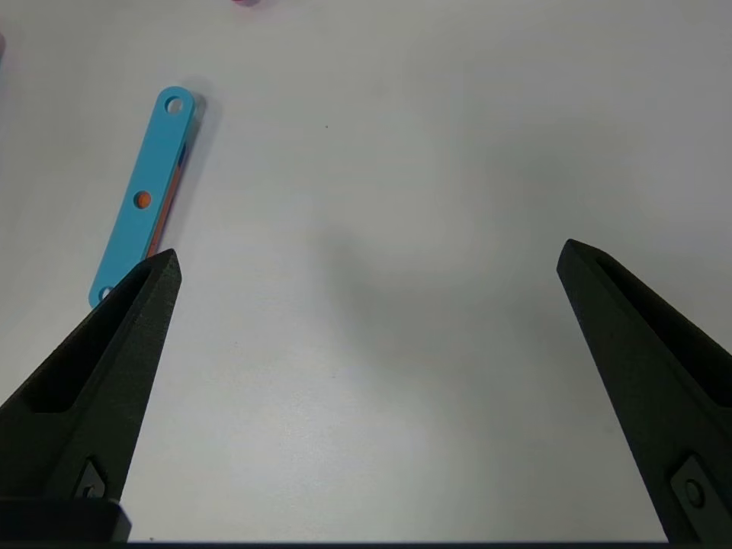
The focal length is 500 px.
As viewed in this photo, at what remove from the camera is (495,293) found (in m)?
0.23

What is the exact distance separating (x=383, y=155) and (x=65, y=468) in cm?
20.2

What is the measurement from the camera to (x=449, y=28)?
0.25 meters

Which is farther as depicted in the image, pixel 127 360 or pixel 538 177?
pixel 538 177

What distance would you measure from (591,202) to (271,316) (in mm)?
157

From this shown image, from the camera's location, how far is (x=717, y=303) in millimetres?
225

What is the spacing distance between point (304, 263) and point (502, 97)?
0.12m

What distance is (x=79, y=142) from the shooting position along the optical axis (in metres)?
0.26

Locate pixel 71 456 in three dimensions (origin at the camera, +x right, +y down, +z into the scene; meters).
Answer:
(-0.043, 0.026, 0.068)

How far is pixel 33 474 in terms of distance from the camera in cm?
6.3

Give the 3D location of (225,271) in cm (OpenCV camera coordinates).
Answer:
(-7.0, -0.2, 24.1)

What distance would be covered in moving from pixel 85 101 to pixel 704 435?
29.6 cm

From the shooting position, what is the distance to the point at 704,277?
227 millimetres

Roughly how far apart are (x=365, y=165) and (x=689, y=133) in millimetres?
148

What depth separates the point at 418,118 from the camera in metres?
0.24

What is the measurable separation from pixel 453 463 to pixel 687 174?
0.549ft

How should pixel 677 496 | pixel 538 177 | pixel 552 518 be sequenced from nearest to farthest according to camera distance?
pixel 677 496 → pixel 552 518 → pixel 538 177

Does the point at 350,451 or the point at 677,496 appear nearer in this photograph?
the point at 677,496

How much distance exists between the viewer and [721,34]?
24.0 centimetres

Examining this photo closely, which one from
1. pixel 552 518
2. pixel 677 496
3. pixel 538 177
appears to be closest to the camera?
pixel 677 496

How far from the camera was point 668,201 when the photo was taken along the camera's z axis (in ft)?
0.76

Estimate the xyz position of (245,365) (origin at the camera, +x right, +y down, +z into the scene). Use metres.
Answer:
(-0.058, 0.044, 0.235)
